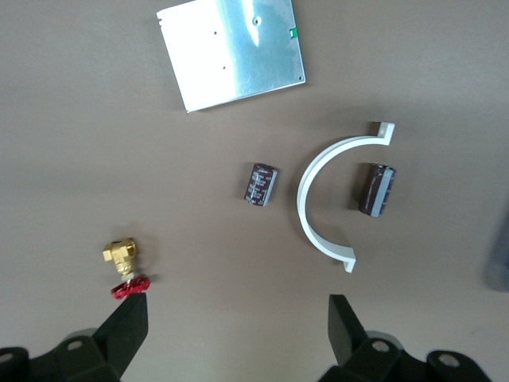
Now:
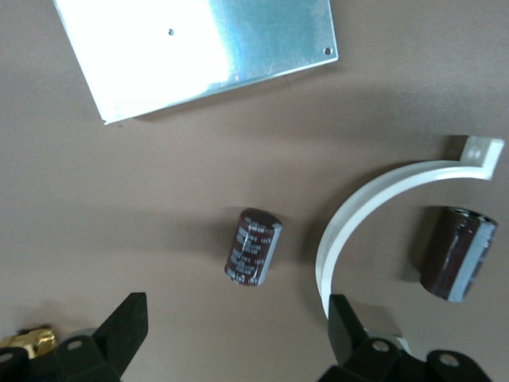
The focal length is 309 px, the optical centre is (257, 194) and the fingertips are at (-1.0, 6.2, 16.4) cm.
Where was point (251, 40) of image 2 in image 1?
[263, 72]
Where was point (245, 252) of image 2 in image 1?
[256, 185]
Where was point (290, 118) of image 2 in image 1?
[283, 111]
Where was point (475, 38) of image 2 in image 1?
[381, 69]
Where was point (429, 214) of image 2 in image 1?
[363, 168]
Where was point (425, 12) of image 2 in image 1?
[354, 55]
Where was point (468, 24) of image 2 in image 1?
[377, 61]
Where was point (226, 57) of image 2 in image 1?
[250, 80]
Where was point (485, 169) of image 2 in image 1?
[385, 139]
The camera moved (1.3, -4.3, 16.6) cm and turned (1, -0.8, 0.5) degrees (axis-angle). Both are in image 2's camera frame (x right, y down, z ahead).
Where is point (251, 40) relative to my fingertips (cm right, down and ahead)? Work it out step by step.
In image 1: (263, 72)
Lens distortion: small
Corrected for the turn = (263, 72) rotated by (-1, 0.8, -0.5) degrees = (266, 78)
Shift in y = 78 − 40 = 38 px
Pixels from centre = 78 − 194 = -116 px
Depth = (focal length × move down − pixels from centre × move ahead) ÷ shift = (309 × (-4.3) − (-116) × 16.6) ÷ 38 = (-1328.7 − (-1925.6)) ÷ 38 = 596.9 ÷ 38 = 15.7 cm
Right of the camera = (x − centre x) × depth ÷ focal length = (251 − 257) × 15.7 ÷ 309 = -0.3 cm
Down from the camera = (y − centre y) × depth ÷ focal length = (40 − 194) × 15.7 ÷ 309 = -7.8 cm
From the fingertips = (right, down, depth) − fingertips = (-0.3, -7.8, 15.7) − (-1.0, 6.2, 16.4) = (0.7, -14.0, -0.7) cm
Between the fingers? no
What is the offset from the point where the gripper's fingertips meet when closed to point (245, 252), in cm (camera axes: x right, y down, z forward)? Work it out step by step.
In image 1: (256, 185)
Lens distortion: small
Corrected for the turn = (256, 185) rotated by (-1, 0.8, -0.5) degrees = (260, 190)
Shift in y = 190 − 252 = -62 px
Pixels from centre = 190 − 194 = -4 px
Depth = (focal length × move down − pixels from centre × move ahead) ÷ shift = (309 × (-4.3) − (-4) × 16.6) ÷ (-62) = (-1328.7 − (-66.4)) ÷ (-62) = -1262.3 ÷ (-62) = 20.4 cm
Right of the camera = (x − centre x) × depth ÷ focal length = (245 − 257) × 20.4 ÷ 309 = -0.8 cm
Down from the camera = (y − centre y) × depth ÷ focal length = (252 − 194) × 20.4 ÷ 309 = 3.8 cm
From the fingertips = (right, down, depth) − fingertips = (-0.8, 3.8, 20.4) − (-1.0, 6.2, 16.4) = (0.2, -2.4, 4.0) cm
Between the fingers? no
